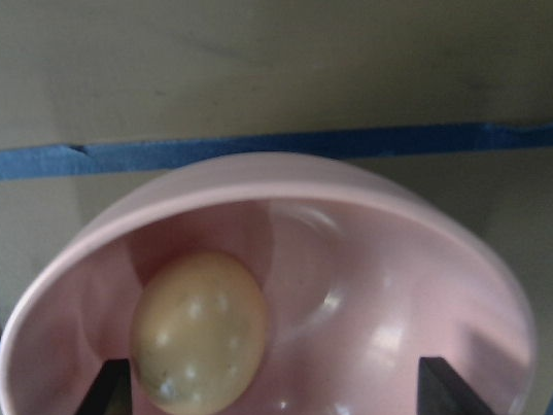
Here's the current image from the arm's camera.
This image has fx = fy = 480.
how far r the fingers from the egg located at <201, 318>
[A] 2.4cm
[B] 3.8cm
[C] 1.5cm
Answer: [B] 3.8cm
